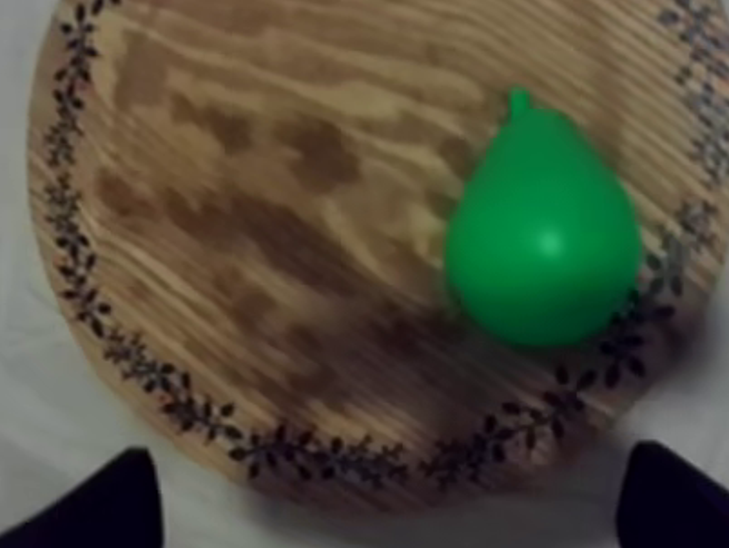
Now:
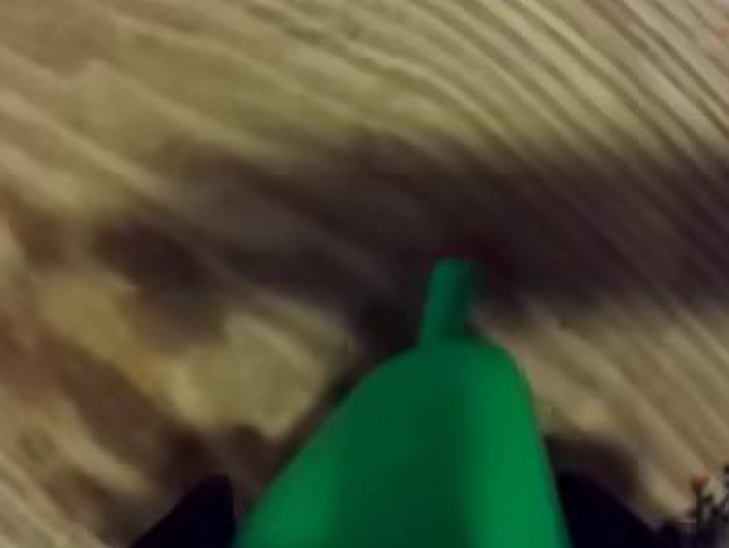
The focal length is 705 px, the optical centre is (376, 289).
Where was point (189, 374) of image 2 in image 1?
[337, 205]
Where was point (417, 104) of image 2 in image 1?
[458, 26]
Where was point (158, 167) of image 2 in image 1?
[313, 81]
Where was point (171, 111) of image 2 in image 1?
[319, 48]
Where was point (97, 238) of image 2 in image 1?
[275, 127]
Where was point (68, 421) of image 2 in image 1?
[252, 255]
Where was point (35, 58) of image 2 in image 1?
[230, 29]
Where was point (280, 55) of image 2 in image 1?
[380, 10]
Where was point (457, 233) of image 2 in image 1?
[489, 92]
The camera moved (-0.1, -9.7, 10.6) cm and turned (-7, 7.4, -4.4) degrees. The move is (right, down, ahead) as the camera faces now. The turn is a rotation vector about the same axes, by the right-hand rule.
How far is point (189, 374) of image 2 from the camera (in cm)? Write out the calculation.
Same point in image 1: (337, 205)
Lens distortion: small
Without the rotation = (337, 205) rotated by (7, -7.4, 4.4) degrees = (253, 107)
Parallax in y = 107 - 374 = -267 px
Pixels from centre = 107 - 289 = -182 px
Depth = (focal length * move down - pixels from centre * move ahead) / parallax = (705 * (-9.7) - (-182) * 10.6) / (-267) = (-6838.5 - (-1929.2)) / (-267) = -4909.3 / (-267) = 18.4 cm
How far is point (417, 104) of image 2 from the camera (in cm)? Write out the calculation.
Same point in image 1: (458, 26)
Lens distortion: too large to triangulate
Estimated depth ≈ 15.5 cm
